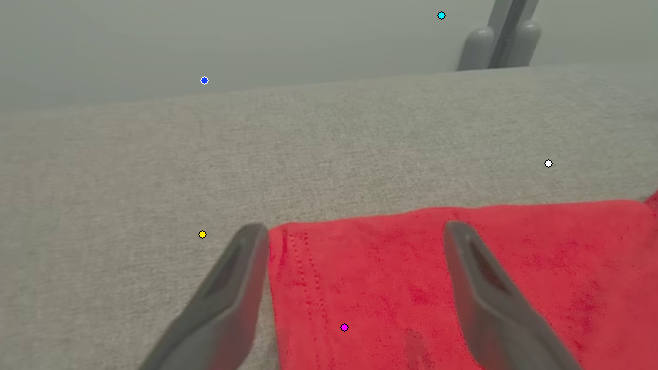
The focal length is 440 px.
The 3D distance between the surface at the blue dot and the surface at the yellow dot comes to 390 millimetres.
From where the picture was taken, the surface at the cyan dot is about 548 millimetres away.
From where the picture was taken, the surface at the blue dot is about 541 millimetres away.
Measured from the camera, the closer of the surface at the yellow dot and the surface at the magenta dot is the surface at the magenta dot.
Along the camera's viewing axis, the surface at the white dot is 223 millimetres out.
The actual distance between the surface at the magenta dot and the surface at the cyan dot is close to 491 millimetres.
